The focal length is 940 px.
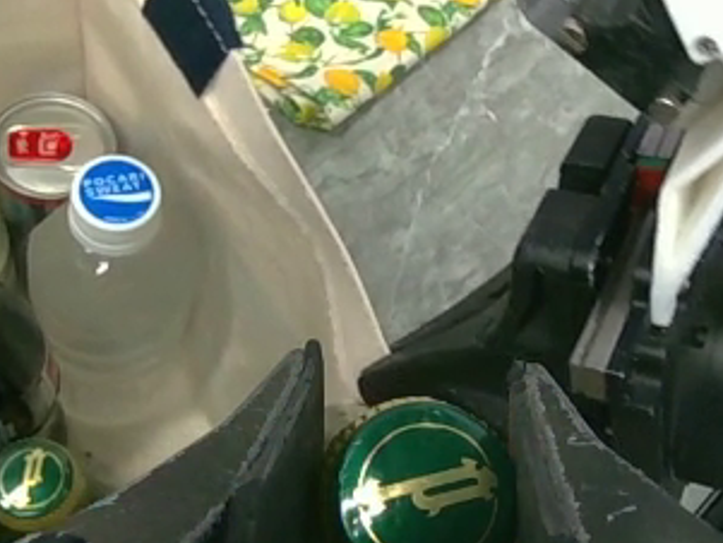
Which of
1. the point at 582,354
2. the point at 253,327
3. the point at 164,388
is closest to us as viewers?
the point at 582,354

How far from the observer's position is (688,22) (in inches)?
5.84

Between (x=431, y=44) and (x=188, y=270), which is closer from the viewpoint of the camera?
(x=188, y=270)

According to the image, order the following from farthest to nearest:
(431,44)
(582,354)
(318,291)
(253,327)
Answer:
(431,44) → (253,327) → (318,291) → (582,354)

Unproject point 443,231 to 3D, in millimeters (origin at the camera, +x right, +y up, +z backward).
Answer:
(53, 25, -597)

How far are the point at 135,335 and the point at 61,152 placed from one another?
0.088 meters

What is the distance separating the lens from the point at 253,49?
0.606 m

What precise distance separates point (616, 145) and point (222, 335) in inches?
11.21

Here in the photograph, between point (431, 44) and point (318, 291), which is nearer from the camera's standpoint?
point (318, 291)

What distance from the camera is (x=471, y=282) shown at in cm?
58.7

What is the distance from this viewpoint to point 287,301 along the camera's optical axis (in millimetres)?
364

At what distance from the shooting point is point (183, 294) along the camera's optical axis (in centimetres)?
38.8

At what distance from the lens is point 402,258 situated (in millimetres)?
583

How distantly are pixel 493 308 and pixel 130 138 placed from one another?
0.241 m

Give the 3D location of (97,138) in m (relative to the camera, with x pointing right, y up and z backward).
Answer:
(-0.114, 0.058, -0.423)

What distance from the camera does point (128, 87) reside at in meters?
0.396

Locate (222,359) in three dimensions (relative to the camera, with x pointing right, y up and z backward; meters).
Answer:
(-0.068, -0.043, -0.474)

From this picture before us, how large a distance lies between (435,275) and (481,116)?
0.416ft

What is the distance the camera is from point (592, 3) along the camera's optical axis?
153 mm

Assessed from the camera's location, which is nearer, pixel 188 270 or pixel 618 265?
pixel 618 265

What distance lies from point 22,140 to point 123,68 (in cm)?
6.0

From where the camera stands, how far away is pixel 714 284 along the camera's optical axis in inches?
7.60

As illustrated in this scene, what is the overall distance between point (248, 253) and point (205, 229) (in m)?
0.023
